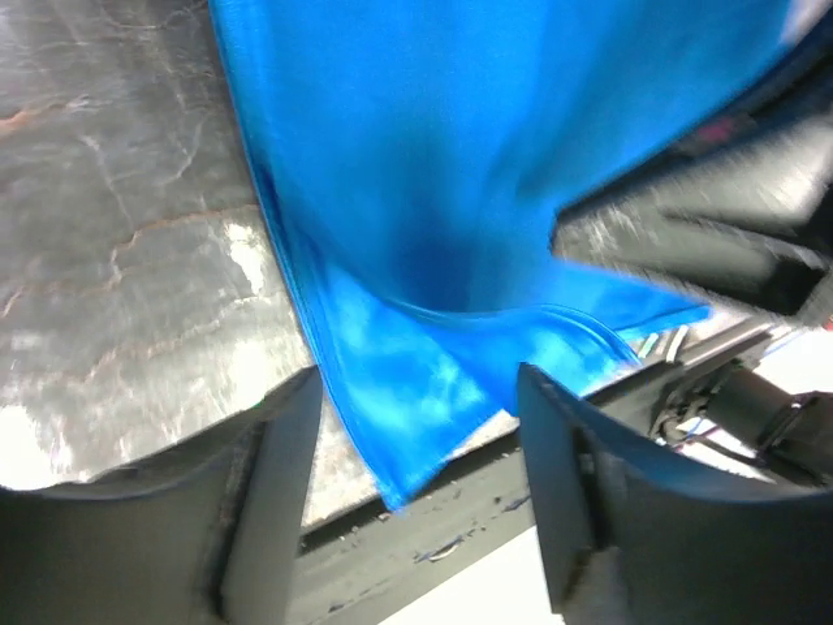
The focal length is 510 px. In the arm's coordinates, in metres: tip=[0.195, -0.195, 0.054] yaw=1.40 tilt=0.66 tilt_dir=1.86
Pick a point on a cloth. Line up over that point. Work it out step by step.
Cloth: at (421, 133)
Where the gripper would land: (342, 304)
Offset right in the picture ≈ 0.032 m
Offset up in the picture ≈ 0.054 m
Picture right, in the arm's axes = (cos(yaw), sin(yaw)) = (cos(1.40), sin(1.40)) = (0.170, 0.985)
Picture up, in the arm's axes = (-sin(yaw), cos(yaw)) = (-0.985, 0.170)
Move = offset right × picture right + offset up × picture up = 0.032 × (0.170, 0.985) + 0.054 × (-0.985, 0.170) = (-0.048, 0.041) m
New position = tip + move = (0.195, -0.195) + (-0.048, 0.041) = (0.147, -0.154) m
Distance to move = √((-0.048)² + 0.041²) = 0.063 m
Lined up before the move (within 0.02 m)? 0.063 ≥ 0.02, so no
